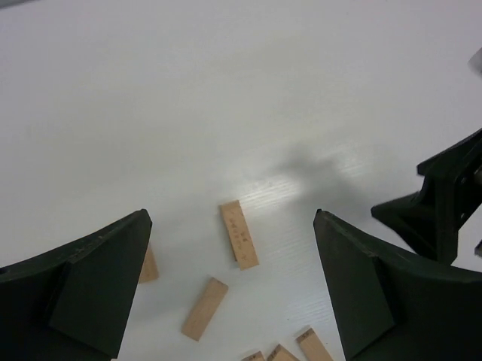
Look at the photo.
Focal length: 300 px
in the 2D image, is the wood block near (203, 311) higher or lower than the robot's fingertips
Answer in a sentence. In the 2D image, the wood block near (203, 311) appears lower than the robot's fingertips.
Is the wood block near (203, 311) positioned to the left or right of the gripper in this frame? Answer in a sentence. For alignment with the wood block near (203, 311), the direction of travel is left.
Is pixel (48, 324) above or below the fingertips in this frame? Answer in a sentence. Pixel (48, 324) appears below the fingertips in the frame.
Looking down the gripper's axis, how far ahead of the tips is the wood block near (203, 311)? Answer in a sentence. The approach-axis offset between the TCP and the wood block near (203, 311) is 28 mm.
